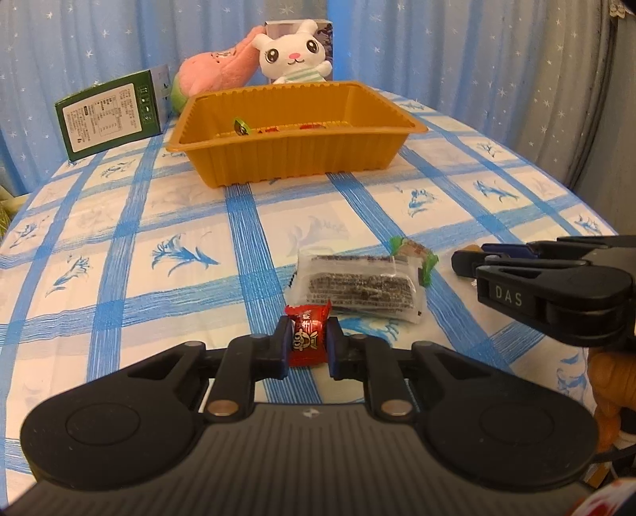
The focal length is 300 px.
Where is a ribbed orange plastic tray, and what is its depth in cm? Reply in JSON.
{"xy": [294, 151], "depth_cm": 29.4}
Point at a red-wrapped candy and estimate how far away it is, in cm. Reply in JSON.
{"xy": [308, 336], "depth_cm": 14.5}
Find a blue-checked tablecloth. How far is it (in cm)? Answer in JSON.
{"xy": [159, 222], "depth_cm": 27.0}
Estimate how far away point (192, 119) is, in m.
0.329
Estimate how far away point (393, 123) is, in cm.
34.4
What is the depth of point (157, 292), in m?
0.205
